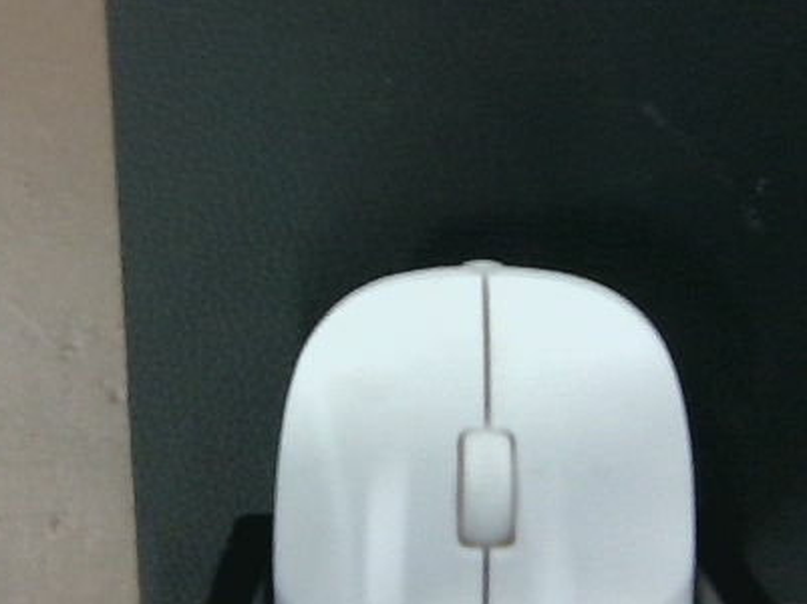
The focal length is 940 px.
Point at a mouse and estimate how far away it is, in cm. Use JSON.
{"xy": [486, 482], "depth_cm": 12.9}
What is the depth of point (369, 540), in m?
0.13
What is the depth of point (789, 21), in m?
0.14
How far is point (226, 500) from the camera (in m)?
0.16
